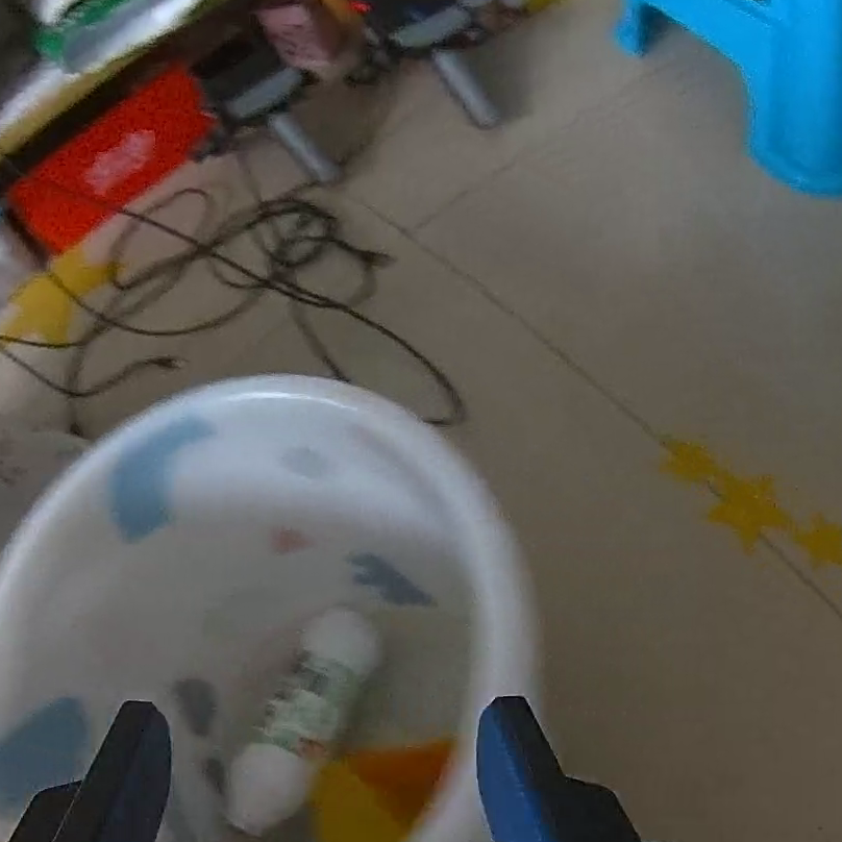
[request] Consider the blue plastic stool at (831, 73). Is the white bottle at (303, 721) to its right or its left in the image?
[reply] Left
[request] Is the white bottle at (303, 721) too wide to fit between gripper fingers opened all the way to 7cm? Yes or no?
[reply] No
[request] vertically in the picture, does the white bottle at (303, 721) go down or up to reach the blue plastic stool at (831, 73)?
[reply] Up
